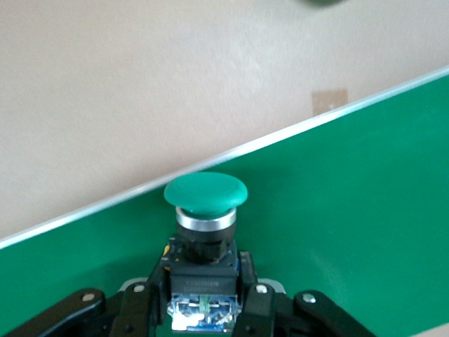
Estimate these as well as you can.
The true width of the green-capped button at (208, 194) is 38 mm.
The distance from the camera to the green-capped button at (208, 194) is 122 mm.
